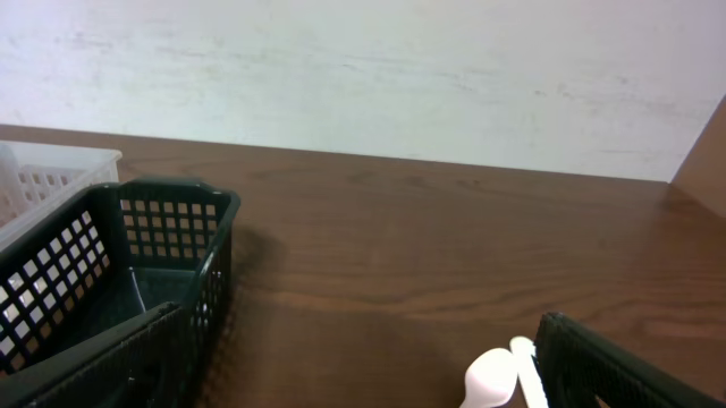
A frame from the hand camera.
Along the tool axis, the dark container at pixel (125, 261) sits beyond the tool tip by 20.7 centimetres.
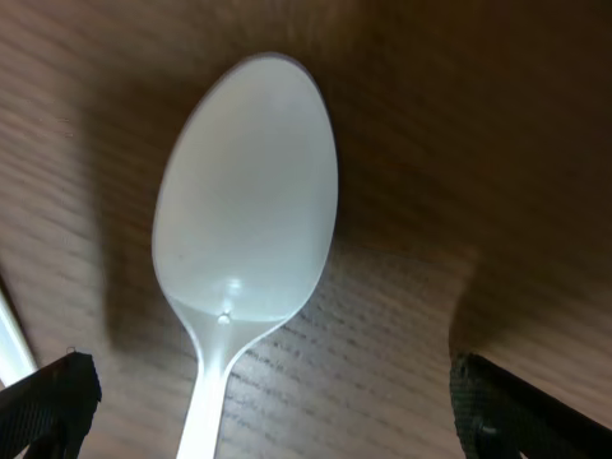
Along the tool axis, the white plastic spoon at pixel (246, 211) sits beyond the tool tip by 1.1 centimetres.
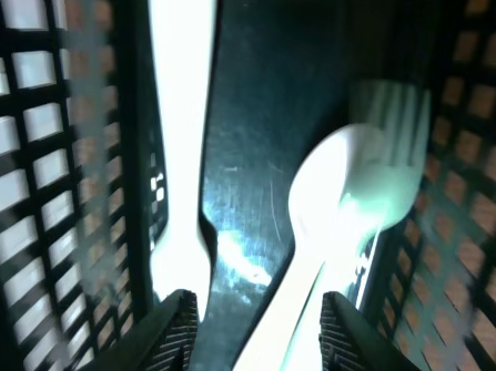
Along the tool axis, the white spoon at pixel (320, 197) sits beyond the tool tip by 4.7 centimetres.
